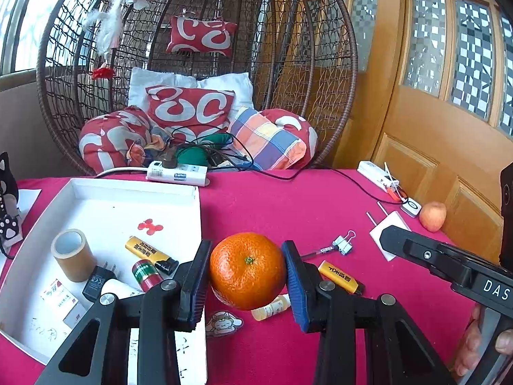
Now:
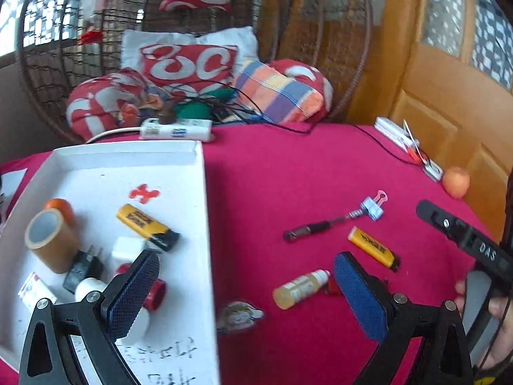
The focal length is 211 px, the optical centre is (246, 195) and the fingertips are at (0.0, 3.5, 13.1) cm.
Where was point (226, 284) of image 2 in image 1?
[214, 299]
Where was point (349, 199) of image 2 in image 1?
[322, 238]
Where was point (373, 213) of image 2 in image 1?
[342, 248]
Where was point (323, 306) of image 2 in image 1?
[290, 321]
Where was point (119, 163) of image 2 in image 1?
[128, 198]
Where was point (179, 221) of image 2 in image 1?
[178, 252]
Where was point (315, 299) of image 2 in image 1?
[284, 315]
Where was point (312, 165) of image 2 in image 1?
[292, 209]
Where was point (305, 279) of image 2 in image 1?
[277, 298]
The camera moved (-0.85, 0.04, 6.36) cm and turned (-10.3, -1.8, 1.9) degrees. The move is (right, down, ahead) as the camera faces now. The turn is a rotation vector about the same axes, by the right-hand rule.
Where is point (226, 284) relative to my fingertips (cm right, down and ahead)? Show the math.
Same point in image 1: (214, 299)
Lens distortion: too large to triangulate
Estimated depth ≈ 18.5 cm
Right of the camera ≈ -1.9 cm
Down from the camera ≈ 8.3 cm
From the fingertips = (right, down, depth) - fingertips = (-1.9, 8.3, 18.5) - (0.0, 3.5, 13.1) = (-1.9, 4.8, 5.4) cm
Would the fingertips close on that exact spot? no
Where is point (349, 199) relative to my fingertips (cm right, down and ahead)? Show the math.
Same point in image 1: (322, 238)
Lens distortion: too large to triangulate
Estimated depth ≈ 29.8 cm
Right of the camera ≈ 16.0 cm
Down from the camera ≈ 0.6 cm
From the fingertips = (right, down, depth) - fingertips = (16.0, 0.6, 29.8) - (0.0, 3.5, 13.1) = (16.0, -2.9, 16.7) cm
Would the fingertips close on that exact spot? no
